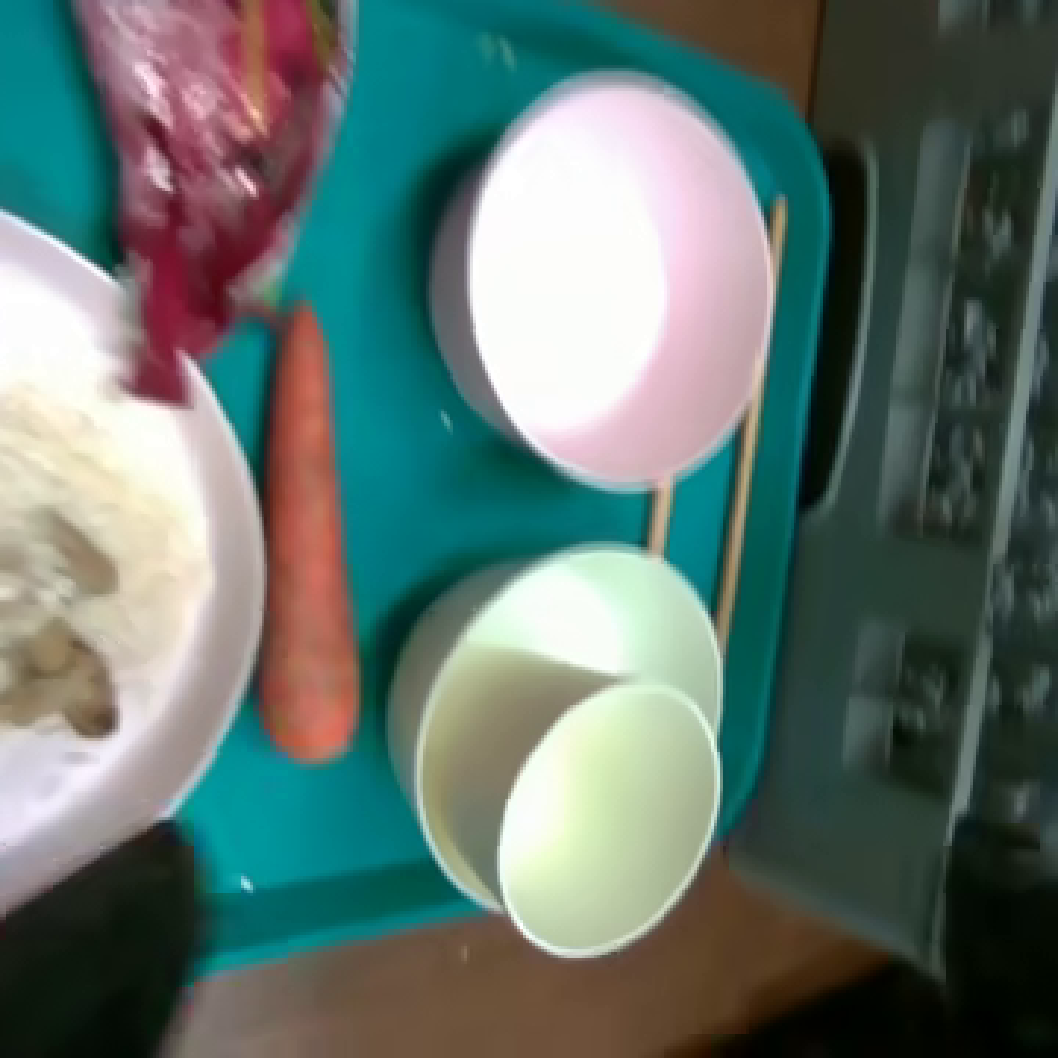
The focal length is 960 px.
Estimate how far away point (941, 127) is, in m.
0.355
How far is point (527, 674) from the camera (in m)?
0.281
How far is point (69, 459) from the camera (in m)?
0.237
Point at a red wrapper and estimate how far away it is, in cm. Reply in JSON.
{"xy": [221, 72], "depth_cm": 23.9}
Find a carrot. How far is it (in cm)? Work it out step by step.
Pixel: (307, 662)
Edges: (308, 310), (308, 762)
Size in pixels = 762 - 310 = 452 px
Real size ~ 12.7 cm
Depth = focal length * real size / size in pixels = 960 * 12.7 / 452 = 27.0 cm
